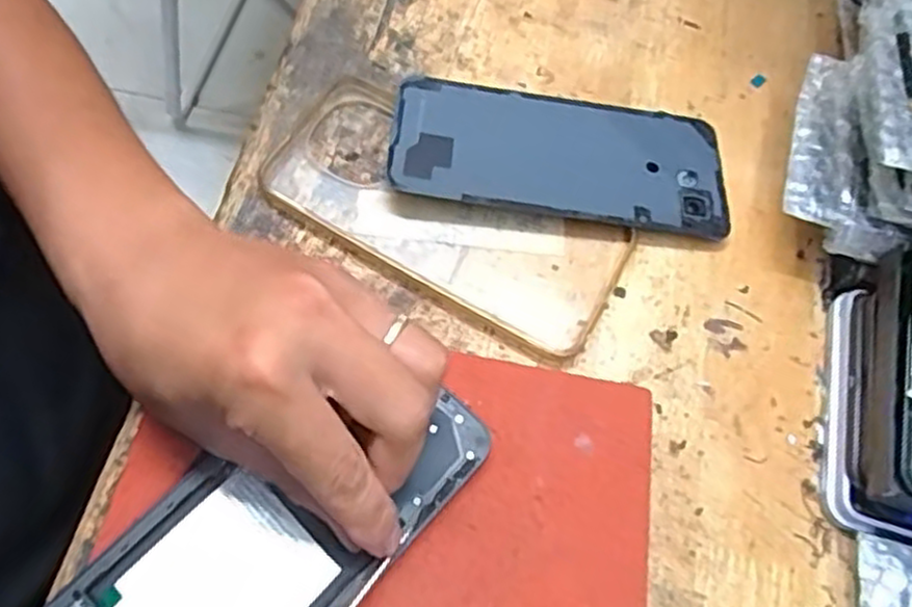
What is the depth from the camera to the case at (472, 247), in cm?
35.7
